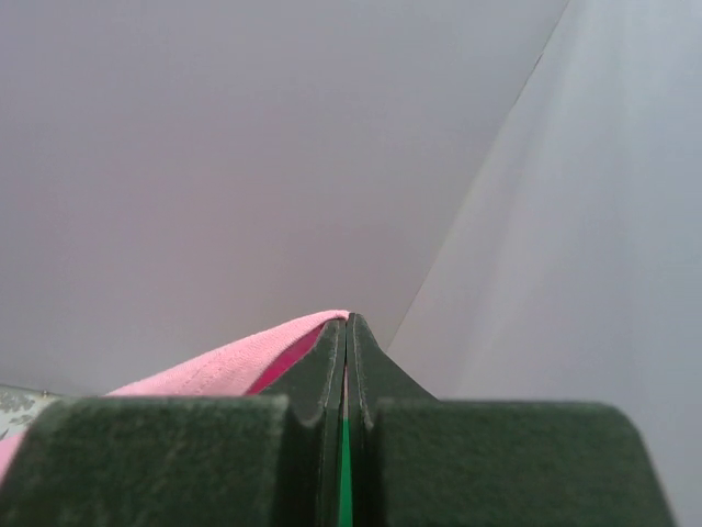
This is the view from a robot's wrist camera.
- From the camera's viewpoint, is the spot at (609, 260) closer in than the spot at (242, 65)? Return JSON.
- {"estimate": true}
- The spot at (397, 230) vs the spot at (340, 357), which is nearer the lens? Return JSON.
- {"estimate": "spot at (340, 357)"}
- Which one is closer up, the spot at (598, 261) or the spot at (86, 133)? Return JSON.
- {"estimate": "spot at (598, 261)"}
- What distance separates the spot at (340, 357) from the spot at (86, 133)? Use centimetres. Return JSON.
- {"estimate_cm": 64.1}
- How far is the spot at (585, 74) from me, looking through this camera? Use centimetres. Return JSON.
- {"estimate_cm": 47.0}
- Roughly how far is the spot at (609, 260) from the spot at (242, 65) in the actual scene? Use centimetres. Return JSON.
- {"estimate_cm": 49.1}
